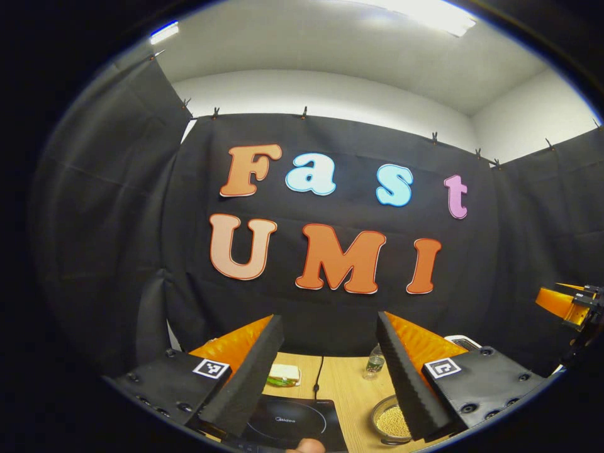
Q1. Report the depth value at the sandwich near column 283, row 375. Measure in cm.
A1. 52

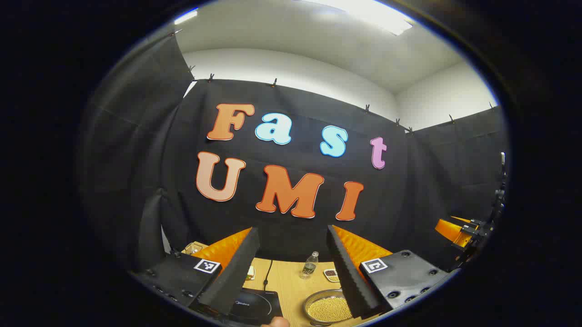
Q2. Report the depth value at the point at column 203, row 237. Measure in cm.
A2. 76

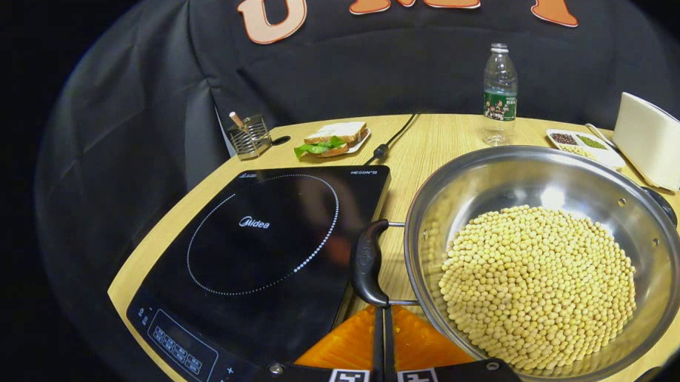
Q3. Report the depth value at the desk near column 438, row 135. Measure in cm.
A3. 44

